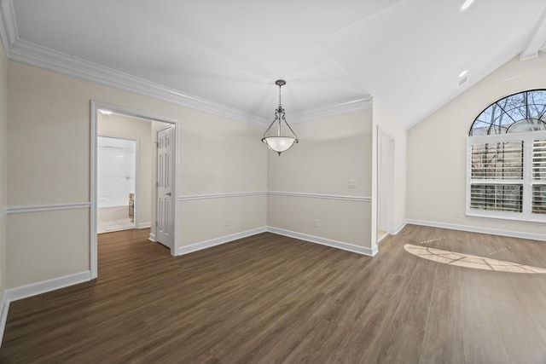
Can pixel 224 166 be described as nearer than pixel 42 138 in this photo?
No

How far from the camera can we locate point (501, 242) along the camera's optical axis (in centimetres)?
434

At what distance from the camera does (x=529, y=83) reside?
4668 millimetres

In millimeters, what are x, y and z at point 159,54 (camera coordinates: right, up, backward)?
(-1268, 1425, -2387)

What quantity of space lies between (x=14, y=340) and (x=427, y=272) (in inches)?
172

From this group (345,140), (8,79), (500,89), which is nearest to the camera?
(8,79)

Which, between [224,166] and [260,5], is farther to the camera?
[224,166]

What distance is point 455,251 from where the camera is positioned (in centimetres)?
381

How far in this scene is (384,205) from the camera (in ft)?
16.6

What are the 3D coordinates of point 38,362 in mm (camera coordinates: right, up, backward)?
(-1607, -1241, -1472)

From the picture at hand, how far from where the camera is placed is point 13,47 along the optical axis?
2145 millimetres

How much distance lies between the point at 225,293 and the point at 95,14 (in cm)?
289

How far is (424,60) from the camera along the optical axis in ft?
9.75

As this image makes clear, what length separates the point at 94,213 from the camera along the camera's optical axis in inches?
105

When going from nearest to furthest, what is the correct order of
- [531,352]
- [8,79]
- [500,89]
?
[531,352] → [8,79] → [500,89]

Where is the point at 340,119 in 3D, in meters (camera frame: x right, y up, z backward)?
(1.23, 1.13, -3.88)

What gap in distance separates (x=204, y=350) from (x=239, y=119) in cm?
375

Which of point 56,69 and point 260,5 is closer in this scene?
point 260,5

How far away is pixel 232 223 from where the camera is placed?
4328mm

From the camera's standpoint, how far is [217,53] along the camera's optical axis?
2.39m

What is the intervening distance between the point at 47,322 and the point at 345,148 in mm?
4221

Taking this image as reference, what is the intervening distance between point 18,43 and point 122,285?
2.75 m

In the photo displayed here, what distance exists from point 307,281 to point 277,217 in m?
2.25
